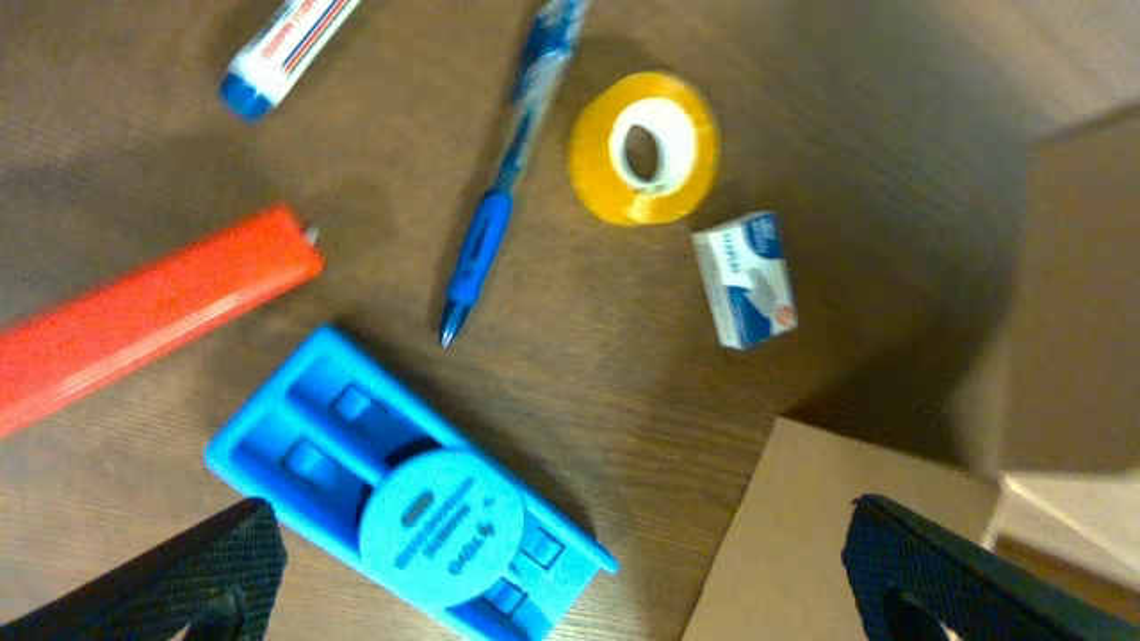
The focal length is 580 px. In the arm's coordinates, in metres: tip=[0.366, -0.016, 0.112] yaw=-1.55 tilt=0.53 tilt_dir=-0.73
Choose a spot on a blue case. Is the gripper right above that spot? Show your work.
Blue case: at (333, 446)
Where the gripper would land: (440, 388)
Gap right in the image ≈ -0.036 m
Gap up in the image ≈ -0.011 m
Image right, in the arm's axes = (cos(yaw), sin(yaw)) = (cos(-1.55), sin(-1.55)) = (0.021, -1.000)
Image up, in the arm's axes = (-sin(yaw), cos(yaw)) = (1.000, 0.021)
Move = gap right × image right + gap up × image up = -0.036 × (0.021, -1.000) + (-0.011) × (1.000, 0.021) = (-0.012, 0.036) m
Goal = tip + move = (0.366, -0.016) + (-0.012, 0.036) = (0.354, 0.020) m
Distance to move = √((-0.012)² + 0.036²) = 0.038 m
Lined up (within 0.02 m)? 0.038 ≥ 0.02, so no
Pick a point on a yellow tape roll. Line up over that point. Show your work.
Yellow tape roll: at (651, 100)
Where the gripper would land: (440, 388)
Gap right in the image ≈ 0.074 m
Gap up in the image ≈ 0.106 m
Image right, in the arm's axes = (cos(yaw), sin(yaw)) = (cos(-1.55), sin(-1.55)) = (0.021, -1.000)
Image up, in the arm's axes = (-sin(yaw), cos(yaw)) = (1.000, 0.021)
Move = gap right × image right + gap up × image up = 0.074 × (0.021, -1.000) + 0.106 × (1.000, 0.021) = (0.108, -0.072) m
Goal = tip + move = (0.366, -0.016) + (0.108, -0.072) = (0.474, -0.088) m
Distance to move = √(0.108² + (-0.072)²) = 0.130 m
Already lined up (within 0.02 m)? 0.130 ≥ 0.02, so no
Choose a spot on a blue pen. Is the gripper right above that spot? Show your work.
Blue pen: at (547, 52)
Where the gripper would land: (440, 388)
Gap right in the image ≈ 0.037 m
Gap up in the image ≈ 0.121 m
Image right, in the arm's axes = (cos(yaw), sin(yaw)) = (cos(-1.55), sin(-1.55)) = (0.021, -1.000)
Image up, in the arm's axes = (-sin(yaw), cos(yaw)) = (1.000, 0.021)
Move = gap right × image right + gap up × image up = 0.037 × (0.021, -1.000) + 0.121 × (1.000, 0.021) = (0.122, -0.034) m
Goal = tip + move = (0.366, -0.016) + (0.122, -0.034) = (0.488, -0.050) m
Distance to move = √(0.122² + (-0.034)²) = 0.127 m
Lined up (within 0.02 m)? 0.127 ≥ 0.02, so no
